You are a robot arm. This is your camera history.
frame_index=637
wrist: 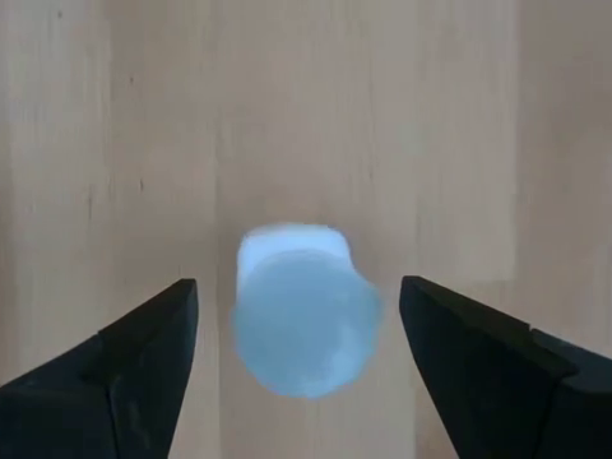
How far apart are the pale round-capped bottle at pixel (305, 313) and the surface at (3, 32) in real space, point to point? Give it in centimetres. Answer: 19.0 cm
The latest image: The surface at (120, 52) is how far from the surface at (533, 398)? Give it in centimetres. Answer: 19.7 cm
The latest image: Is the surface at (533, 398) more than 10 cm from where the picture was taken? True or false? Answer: false
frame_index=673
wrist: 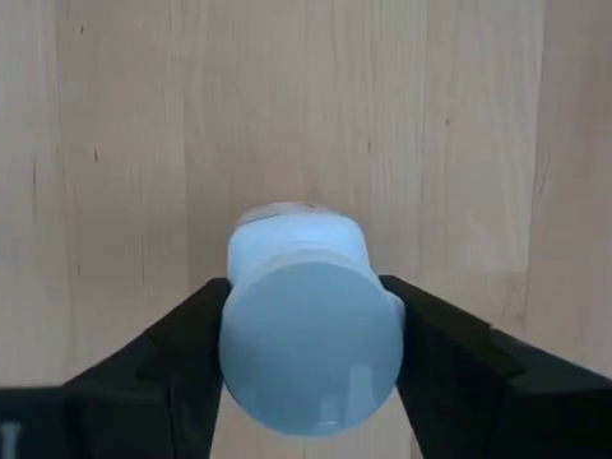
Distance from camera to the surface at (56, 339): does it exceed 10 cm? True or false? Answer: true
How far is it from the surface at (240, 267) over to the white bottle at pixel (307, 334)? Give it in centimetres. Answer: 2.5 cm
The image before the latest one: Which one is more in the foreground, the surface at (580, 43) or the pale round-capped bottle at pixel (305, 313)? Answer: the pale round-capped bottle at pixel (305, 313)
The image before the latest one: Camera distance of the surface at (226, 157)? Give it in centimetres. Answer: 18.9 cm
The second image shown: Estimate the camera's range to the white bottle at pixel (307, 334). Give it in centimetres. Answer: 8.5 cm
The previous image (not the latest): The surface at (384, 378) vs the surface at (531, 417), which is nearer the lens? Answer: the surface at (531, 417)
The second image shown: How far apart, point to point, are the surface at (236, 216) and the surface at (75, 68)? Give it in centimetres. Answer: 8.2 cm
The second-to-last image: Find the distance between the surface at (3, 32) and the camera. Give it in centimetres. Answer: 17.6 cm
